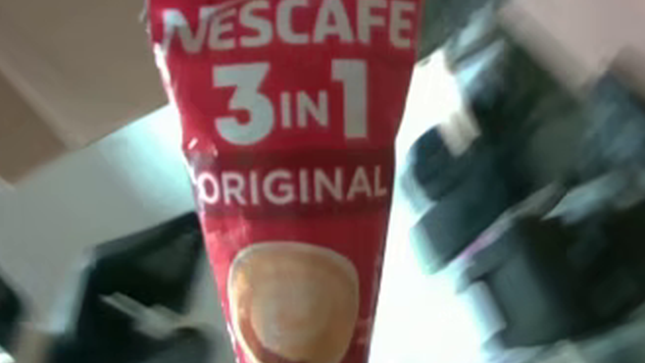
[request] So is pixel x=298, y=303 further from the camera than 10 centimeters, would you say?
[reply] Nope.
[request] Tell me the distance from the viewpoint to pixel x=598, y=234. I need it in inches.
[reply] 14.8 inches.
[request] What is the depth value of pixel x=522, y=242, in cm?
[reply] 37.5 centimeters.
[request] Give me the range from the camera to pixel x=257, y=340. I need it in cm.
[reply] 7.6 centimeters.
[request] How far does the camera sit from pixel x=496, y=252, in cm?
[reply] 38.3 centimeters.
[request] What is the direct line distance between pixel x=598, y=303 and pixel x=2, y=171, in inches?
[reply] 30.7 inches.
